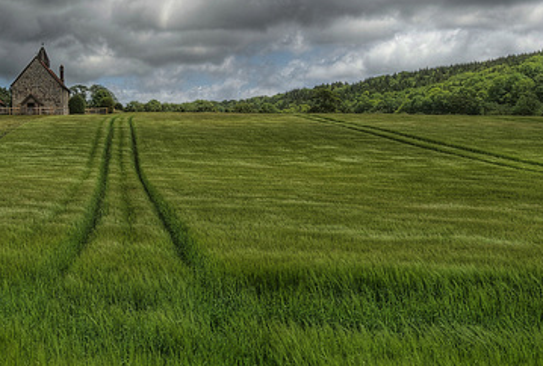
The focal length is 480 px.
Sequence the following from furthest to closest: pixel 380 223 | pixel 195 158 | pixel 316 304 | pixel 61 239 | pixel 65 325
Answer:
pixel 195 158 → pixel 380 223 → pixel 61 239 → pixel 316 304 → pixel 65 325

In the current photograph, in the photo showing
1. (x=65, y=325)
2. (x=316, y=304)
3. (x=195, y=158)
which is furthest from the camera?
(x=195, y=158)

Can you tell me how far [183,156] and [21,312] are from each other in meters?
39.5

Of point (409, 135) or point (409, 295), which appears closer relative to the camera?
point (409, 295)

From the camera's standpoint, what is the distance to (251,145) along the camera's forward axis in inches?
2114

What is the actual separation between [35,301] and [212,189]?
1872 centimetres

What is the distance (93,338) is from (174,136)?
5577 cm

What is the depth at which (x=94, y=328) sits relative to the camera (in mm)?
5359

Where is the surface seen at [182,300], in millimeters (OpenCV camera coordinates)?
(-1303, 1692, 6852)

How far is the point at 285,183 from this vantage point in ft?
95.3

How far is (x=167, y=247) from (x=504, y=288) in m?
6.90

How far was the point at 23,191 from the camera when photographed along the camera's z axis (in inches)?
856

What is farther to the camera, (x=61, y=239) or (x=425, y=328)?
(x=61, y=239)

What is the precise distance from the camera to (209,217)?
53.4 feet

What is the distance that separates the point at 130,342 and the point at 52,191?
64.4ft

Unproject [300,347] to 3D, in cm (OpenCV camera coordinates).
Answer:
(27, 169, 505)

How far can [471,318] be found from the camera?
265 inches

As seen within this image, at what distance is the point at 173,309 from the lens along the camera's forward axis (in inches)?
251

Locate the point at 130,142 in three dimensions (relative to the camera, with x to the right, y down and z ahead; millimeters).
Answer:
(-16095, -4560, 53142)

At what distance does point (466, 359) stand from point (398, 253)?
5401 mm

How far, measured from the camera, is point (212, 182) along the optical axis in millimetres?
28573

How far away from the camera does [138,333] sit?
5.33m

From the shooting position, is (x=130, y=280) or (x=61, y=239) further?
(x=61, y=239)
